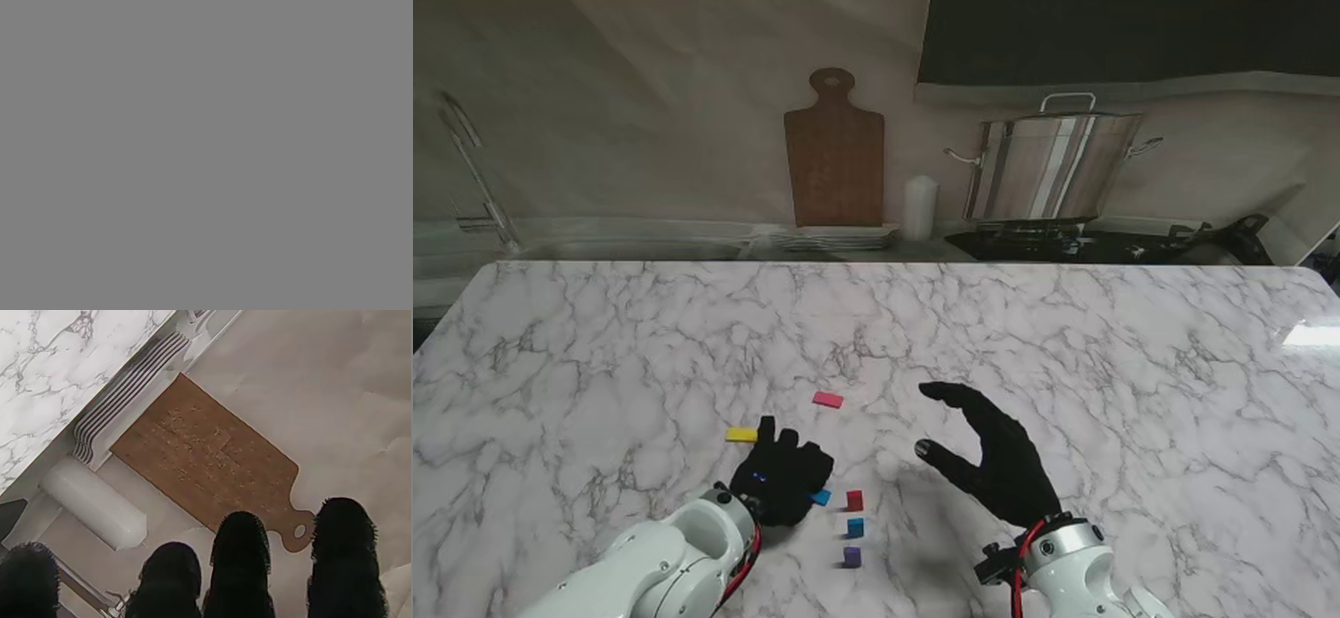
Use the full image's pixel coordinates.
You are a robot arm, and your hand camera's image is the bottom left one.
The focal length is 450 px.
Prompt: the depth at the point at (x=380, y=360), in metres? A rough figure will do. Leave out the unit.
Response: 0.74

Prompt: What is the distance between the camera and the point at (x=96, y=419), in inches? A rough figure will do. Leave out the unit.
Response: 26

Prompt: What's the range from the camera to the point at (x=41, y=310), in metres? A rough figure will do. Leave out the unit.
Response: 0.33

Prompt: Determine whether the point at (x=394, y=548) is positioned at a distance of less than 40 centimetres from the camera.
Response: no

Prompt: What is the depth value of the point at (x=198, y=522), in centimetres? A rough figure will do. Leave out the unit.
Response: 66

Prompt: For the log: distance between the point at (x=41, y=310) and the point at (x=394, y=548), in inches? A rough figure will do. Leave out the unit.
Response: 23

